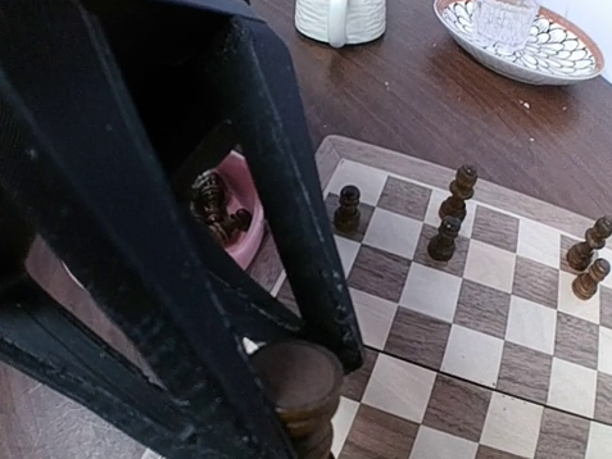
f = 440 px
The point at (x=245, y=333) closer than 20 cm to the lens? Yes
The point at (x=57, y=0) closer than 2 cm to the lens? No
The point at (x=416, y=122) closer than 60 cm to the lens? Yes
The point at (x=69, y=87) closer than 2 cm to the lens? No
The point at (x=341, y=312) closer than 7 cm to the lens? No
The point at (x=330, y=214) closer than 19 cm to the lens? No
